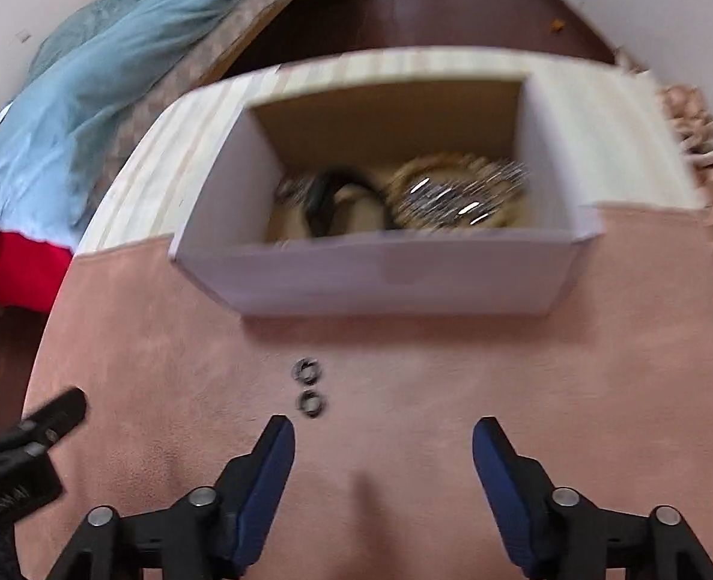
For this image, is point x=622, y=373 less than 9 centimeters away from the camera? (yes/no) No.
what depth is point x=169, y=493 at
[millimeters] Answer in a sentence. In this image, the depth of point x=169, y=493 is roughly 175 millimeters.
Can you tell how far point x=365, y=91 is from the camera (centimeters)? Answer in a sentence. Point x=365, y=91 lies at roughly 19.8 centimeters from the camera.
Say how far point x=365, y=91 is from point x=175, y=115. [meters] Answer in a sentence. The real-world distance between point x=365, y=91 and point x=175, y=115 is approximately 0.321 meters.
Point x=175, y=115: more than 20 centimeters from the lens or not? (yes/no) Yes.
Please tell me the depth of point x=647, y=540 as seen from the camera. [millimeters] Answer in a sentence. Point x=647, y=540 lies at roughly 48 millimeters from the camera.
